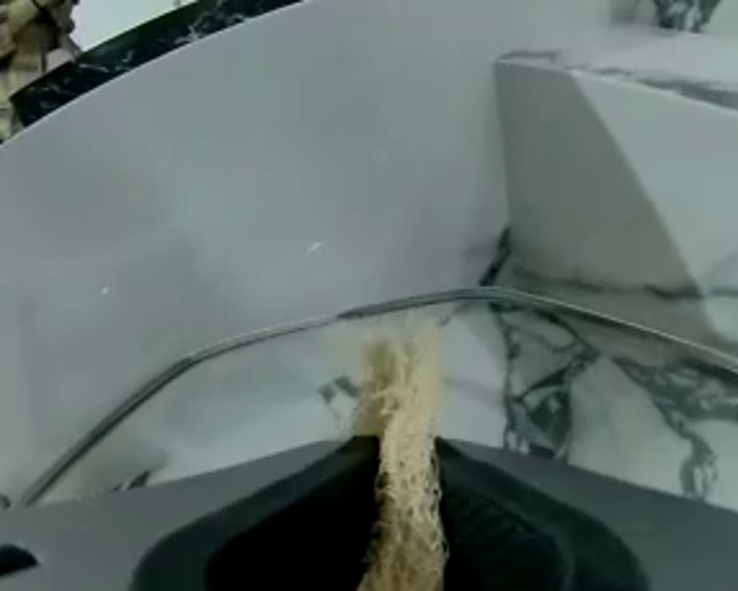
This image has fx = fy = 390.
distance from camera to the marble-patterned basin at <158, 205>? 0.122 metres
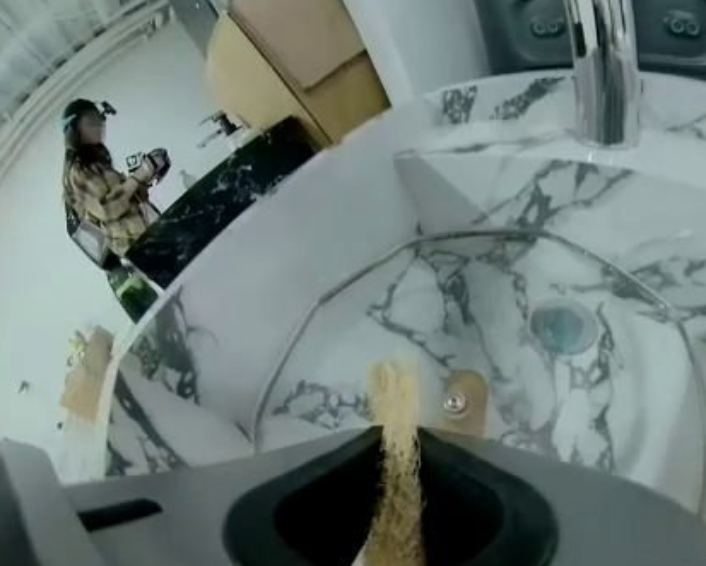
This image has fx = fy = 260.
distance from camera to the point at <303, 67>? 0.469 metres
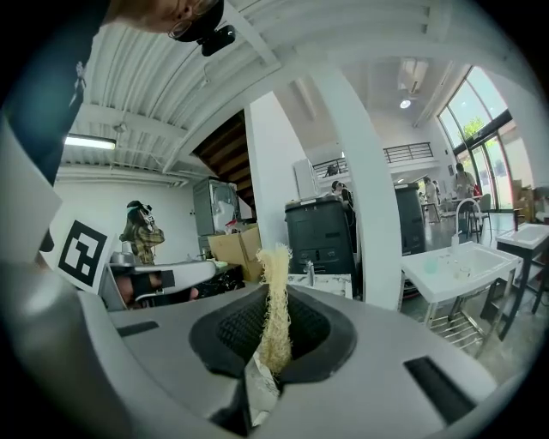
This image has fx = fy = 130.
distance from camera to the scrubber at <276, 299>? 0.096 metres
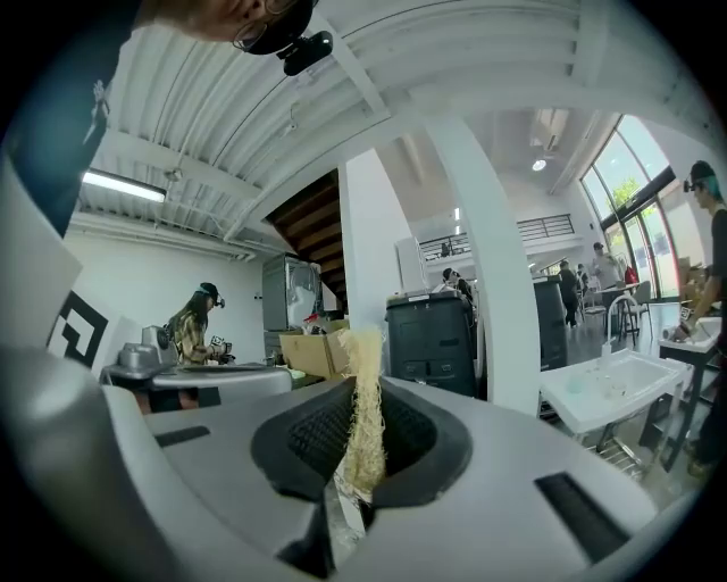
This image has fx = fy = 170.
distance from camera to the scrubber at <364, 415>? 0.093 metres
